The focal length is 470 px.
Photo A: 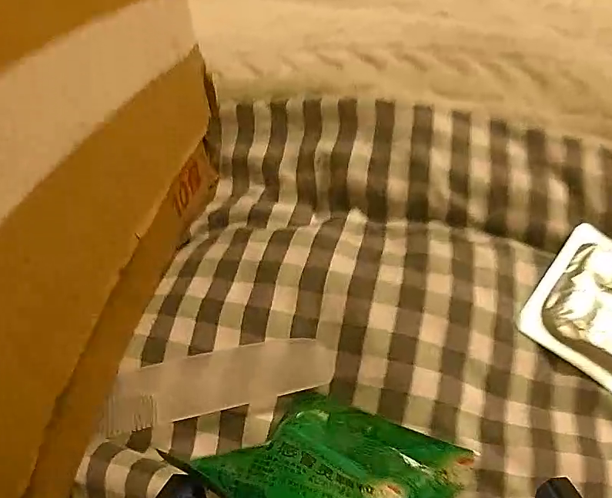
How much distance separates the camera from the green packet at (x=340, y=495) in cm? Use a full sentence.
The z-distance from the camera to the green packet at (x=340, y=495) is 9.7 cm.
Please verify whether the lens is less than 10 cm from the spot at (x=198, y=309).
No.
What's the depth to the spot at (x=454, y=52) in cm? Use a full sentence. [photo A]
The distance between the lens and the spot at (x=454, y=52) is 23.4 cm.
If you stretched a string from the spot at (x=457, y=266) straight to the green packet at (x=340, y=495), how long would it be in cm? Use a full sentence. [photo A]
The spot at (x=457, y=266) and the green packet at (x=340, y=495) are 10.7 cm apart.
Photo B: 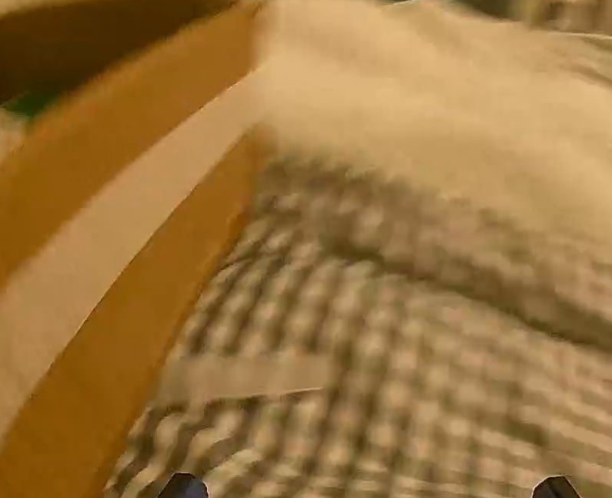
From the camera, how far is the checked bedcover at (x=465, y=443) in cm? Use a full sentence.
Measured from the camera, the checked bedcover at (x=465, y=443) is 19.7 cm away.
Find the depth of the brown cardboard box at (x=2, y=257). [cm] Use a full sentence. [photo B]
Looking through the camera, the brown cardboard box at (x=2, y=257) is about 10.2 cm away.
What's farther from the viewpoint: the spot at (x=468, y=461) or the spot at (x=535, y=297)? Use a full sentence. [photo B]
Of the spot at (x=468, y=461) and the spot at (x=535, y=297), the one with the larger depth is the spot at (x=535, y=297).
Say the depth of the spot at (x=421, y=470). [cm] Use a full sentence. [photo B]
From where the picture was taken, the spot at (x=421, y=470) is about 18.9 cm away.
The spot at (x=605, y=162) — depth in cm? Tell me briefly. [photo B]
The depth at the spot at (x=605, y=162) is 34.1 cm.
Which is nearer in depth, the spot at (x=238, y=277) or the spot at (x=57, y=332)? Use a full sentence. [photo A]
In the depth comparison of the spot at (x=238, y=277) and the spot at (x=57, y=332), the closer one is the spot at (x=57, y=332).
